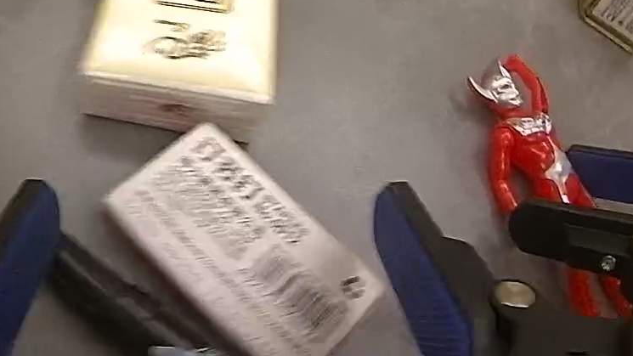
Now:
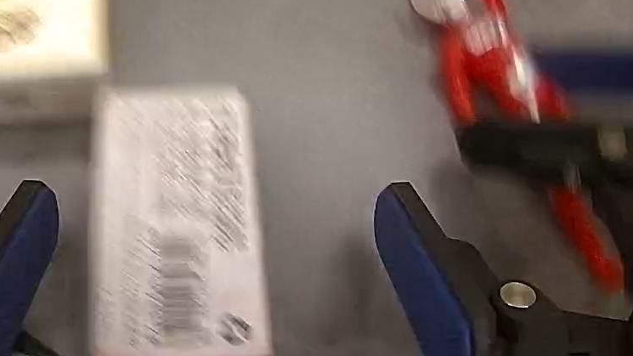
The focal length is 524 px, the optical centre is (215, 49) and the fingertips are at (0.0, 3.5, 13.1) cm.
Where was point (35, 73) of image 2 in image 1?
[206, 88]
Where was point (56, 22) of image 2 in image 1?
[231, 45]
